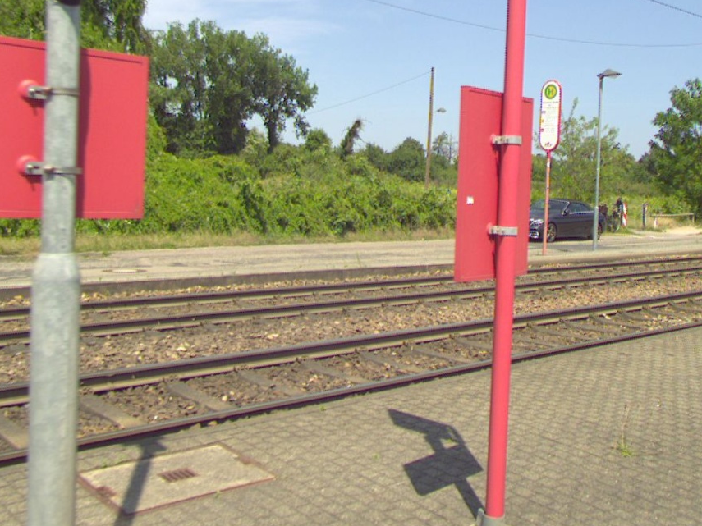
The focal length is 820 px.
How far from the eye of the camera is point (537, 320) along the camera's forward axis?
10183 mm

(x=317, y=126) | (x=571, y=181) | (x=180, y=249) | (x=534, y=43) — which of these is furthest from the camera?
(x=317, y=126)

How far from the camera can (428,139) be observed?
1705 inches

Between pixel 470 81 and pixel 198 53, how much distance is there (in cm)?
6953

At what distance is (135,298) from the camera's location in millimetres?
10332

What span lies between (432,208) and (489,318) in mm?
18162

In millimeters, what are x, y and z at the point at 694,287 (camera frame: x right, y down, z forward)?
(6009, 393, 14481)

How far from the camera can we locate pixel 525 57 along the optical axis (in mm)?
3262

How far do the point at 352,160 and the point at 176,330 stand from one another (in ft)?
203

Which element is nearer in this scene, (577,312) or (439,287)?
(577,312)

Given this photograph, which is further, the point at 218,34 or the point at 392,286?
the point at 218,34

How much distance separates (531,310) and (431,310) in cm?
160

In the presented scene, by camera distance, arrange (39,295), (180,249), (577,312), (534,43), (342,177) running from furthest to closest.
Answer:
(342,177) → (180,249) → (577,312) → (39,295) → (534,43)

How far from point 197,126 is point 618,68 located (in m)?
56.0

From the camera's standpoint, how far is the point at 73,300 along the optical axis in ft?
33.1

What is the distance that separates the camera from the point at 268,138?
68.2 m

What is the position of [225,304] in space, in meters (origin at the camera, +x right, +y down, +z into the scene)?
(-1.67, 0.53, 10.93)

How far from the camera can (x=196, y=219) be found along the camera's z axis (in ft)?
68.2

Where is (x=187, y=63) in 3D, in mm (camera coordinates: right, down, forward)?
(-15562, -18252, 76079)

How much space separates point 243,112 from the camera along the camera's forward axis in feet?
251

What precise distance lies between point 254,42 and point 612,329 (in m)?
65.6

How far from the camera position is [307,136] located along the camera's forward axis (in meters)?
73.5

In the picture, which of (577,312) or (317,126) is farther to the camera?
(317,126)
